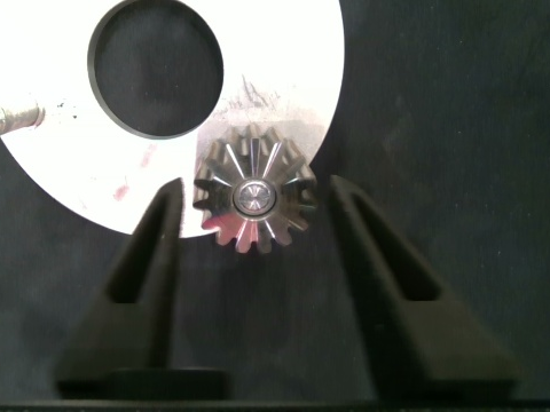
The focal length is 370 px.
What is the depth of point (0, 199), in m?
0.170
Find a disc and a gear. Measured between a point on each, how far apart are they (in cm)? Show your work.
Disc: at (95, 164), depth: about 15.3 cm
Gear: at (256, 179), depth: about 11.8 cm
Difference across the image: about 6.3 cm
Depth difference = 15.3 - 11.8 = 3.5 cm
Total distance = sqrt(difference across the image^2 + depth difference^2) = sqrt(6.3^2 + 3.5^2) = 7.2 cm
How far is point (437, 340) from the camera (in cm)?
6.8
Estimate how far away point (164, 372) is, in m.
0.061
